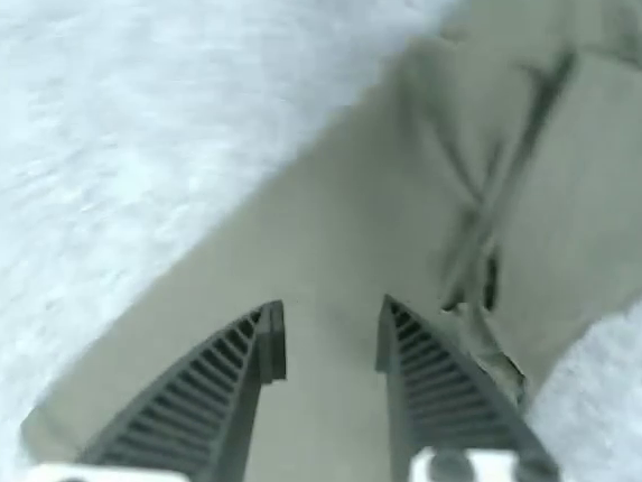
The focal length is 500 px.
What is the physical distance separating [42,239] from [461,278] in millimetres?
206

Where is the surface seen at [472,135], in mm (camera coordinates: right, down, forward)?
(66, -46, 222)

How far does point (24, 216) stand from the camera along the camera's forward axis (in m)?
0.26

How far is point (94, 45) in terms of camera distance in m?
0.25

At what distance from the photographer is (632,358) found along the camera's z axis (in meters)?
0.21

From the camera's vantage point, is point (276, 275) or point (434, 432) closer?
point (434, 432)

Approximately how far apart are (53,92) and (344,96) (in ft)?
0.48

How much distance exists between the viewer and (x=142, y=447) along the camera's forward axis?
84mm

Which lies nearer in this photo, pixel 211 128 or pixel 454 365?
pixel 454 365

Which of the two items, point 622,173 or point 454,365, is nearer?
point 454,365

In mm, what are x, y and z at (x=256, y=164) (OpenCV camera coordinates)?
(-31, -36, 238)

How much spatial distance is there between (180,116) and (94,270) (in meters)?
0.09

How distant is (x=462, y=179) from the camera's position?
0.22 meters

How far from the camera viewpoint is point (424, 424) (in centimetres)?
8.7

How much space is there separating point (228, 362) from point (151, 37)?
19.5cm

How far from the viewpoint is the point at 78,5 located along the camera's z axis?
25.0 centimetres

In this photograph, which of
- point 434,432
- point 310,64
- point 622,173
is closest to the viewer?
point 434,432

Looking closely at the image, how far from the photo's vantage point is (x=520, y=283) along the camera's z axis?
220 mm

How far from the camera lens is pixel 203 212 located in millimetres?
242

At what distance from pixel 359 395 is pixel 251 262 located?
0.256 feet

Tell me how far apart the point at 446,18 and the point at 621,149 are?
3.60 inches

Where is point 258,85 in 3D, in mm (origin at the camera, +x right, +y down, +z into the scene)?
(-30, -73, 237)

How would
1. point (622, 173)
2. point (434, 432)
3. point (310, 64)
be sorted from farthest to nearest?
point (310, 64) → point (622, 173) → point (434, 432)
